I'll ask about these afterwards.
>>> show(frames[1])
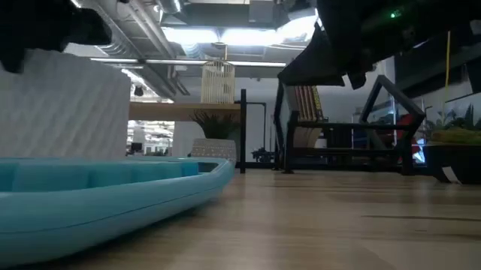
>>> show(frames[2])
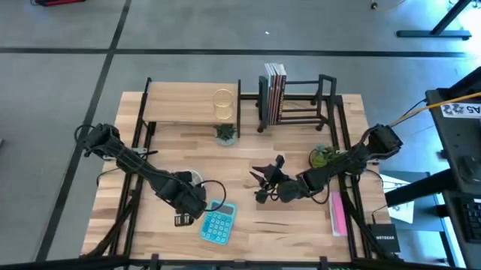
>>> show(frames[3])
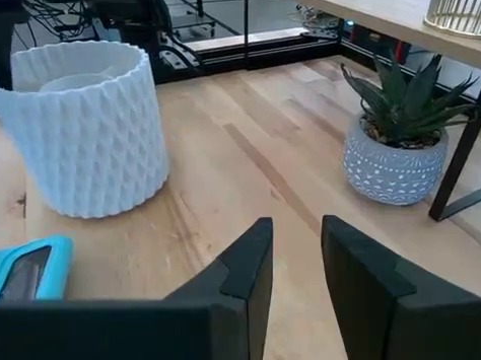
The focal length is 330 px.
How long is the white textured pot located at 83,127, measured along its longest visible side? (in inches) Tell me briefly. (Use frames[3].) Maybe 6.2 inches.
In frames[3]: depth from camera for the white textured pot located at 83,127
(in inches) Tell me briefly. 9.6 inches or so.
